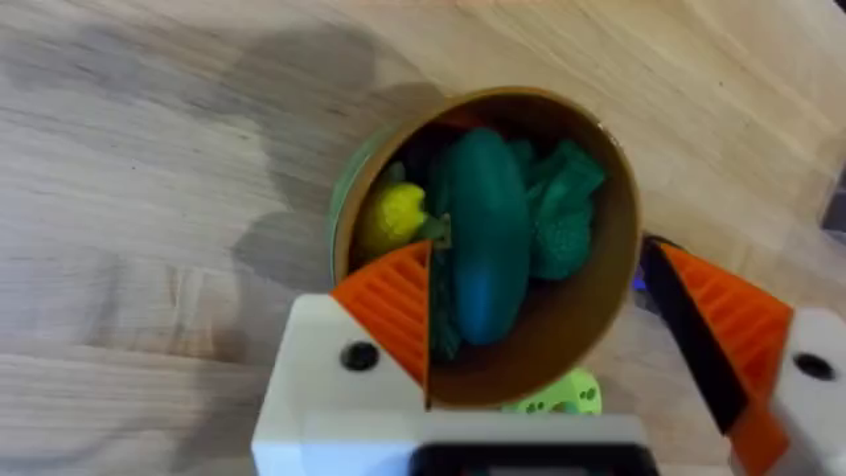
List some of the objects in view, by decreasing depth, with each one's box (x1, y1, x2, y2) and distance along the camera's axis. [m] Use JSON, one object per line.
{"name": "black object", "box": [821, 169, 846, 243], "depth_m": 0.495}
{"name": "light green plastic toy", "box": [502, 368, 603, 415], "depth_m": 0.358}
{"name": "brown bowl", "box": [332, 87, 641, 407], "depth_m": 0.246}
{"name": "teal toy cucumber", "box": [440, 128, 531, 345], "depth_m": 0.187}
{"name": "yellow toy lemon", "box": [356, 182, 427, 262], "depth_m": 0.185}

